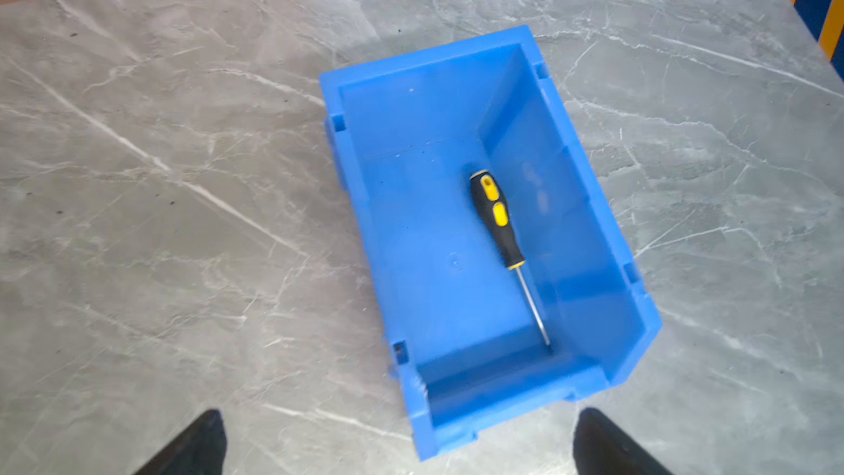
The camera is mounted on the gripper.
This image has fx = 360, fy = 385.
| the blue bin at [449, 111] vertical displacement from fingertip boresight, wrist camera | 0.030m up |
| the blue bin at [449, 111] left/right of gripper | Right |
| the screwdriver at [488, 198] left/right from fingers | 0.075m right |
| the blue bin at [449, 111] camera range | 0.307m |
